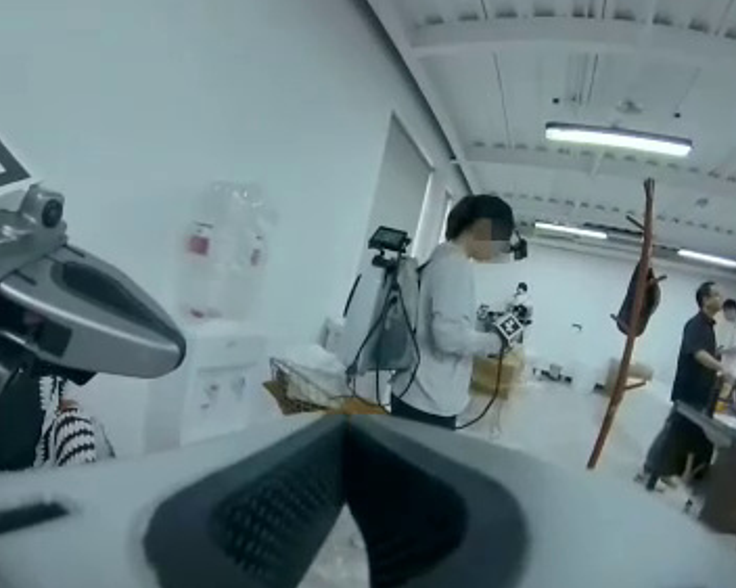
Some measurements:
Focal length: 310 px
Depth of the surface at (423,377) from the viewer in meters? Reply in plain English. About 1.01 m from the camera.
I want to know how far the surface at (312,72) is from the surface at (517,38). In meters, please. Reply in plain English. That's roughly 1.28 m.
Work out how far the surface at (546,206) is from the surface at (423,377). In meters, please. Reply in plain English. The distance is about 4.65 m.
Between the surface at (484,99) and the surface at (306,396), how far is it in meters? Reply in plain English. It comes to 2.83 m.
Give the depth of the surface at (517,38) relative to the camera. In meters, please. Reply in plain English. 1.48 m from the camera.
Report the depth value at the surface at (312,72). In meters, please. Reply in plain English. The depth is 1.35 m.
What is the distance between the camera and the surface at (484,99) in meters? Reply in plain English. 2.48 m or so.
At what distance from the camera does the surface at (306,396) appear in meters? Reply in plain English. Approximately 1.20 m.
